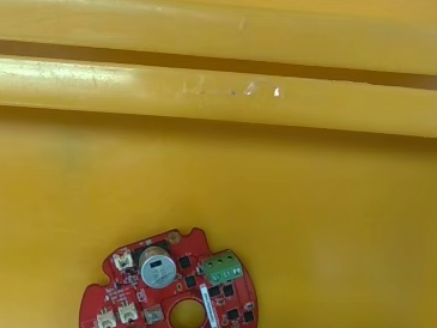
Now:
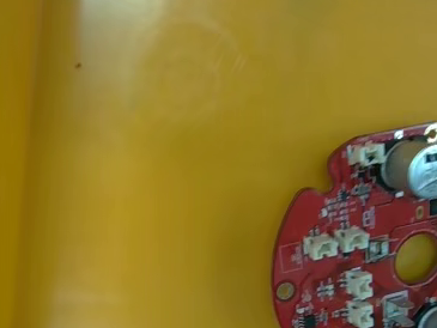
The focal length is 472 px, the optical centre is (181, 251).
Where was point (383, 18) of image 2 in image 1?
[127, 167]
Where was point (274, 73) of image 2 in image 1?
[63, 210]
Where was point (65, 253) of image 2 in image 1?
out of view
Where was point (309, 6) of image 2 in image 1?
[75, 167]
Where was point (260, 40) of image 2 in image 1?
[48, 191]
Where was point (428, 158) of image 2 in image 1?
[151, 265]
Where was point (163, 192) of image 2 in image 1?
[8, 291]
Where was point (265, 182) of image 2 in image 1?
[74, 277]
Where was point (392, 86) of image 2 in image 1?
[145, 207]
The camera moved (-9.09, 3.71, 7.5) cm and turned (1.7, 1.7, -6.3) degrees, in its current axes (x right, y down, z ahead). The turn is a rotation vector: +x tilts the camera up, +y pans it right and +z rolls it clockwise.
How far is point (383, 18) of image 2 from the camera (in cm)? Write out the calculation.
Same point in image 1: (127, 167)
Lens distortion: small
Without the rotation = (127, 167) rotated by (-1.7, -1.7, 6.3) degrees = (122, 175)
Parallax in x = 122 - 383 = -261 px
Pixels from centre = 122 - 181 = -59 px
Depth = (focal length * move right - pixels from centre * move ahead) / parallax = (472 * (-9.09) - (-59) * 7.5) / (-261) = (-4290.48 - (-442.5)) / (-261) = -3847.98 / (-261) = 14.7 cm
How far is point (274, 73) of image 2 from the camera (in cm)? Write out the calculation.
Same point in image 1: (63, 210)
Lens distortion: small
Without the rotation = (63, 210) rotated by (-1.7, -1.7, 6.3) degrees = (53, 210)
Parallax in x = 53 - 274 = -221 px
Pixels from centre = 53 - 181 = -128 px
Depth = (focal length * move right - pixels from centre * move ahead) / parallax = (472 * (-9.09) - (-128) * 7.5) / (-221) = (-4290.48 - (-960)) / (-221) = -3330.48 / (-221) = 15.1 cm
